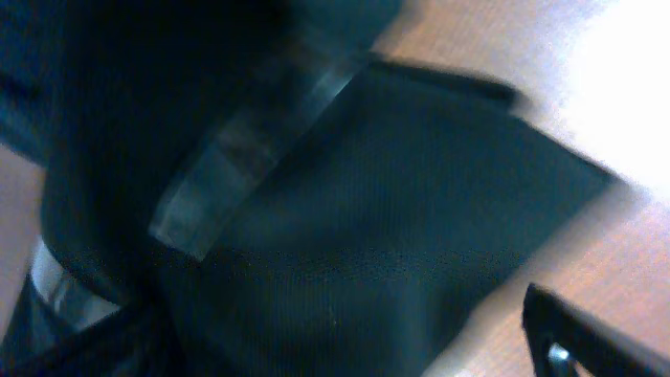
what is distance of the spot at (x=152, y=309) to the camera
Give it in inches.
approx. 3.4 inches
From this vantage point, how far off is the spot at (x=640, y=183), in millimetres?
approx. 99 millimetres
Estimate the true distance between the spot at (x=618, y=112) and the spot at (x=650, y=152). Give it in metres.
approx. 0.015 metres
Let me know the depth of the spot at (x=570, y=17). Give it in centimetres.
approx. 8.9 centimetres
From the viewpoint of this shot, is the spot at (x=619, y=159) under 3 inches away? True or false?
false
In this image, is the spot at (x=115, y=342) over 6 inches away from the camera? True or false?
false
